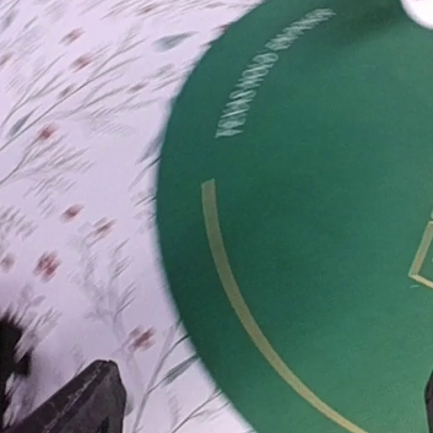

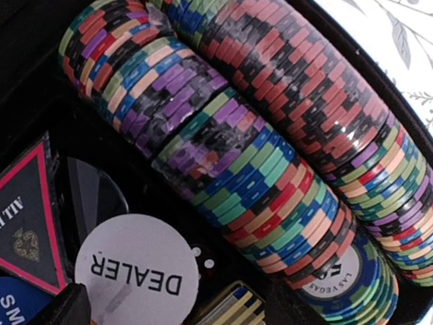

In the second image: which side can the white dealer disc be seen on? left
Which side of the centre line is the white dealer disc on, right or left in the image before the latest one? right
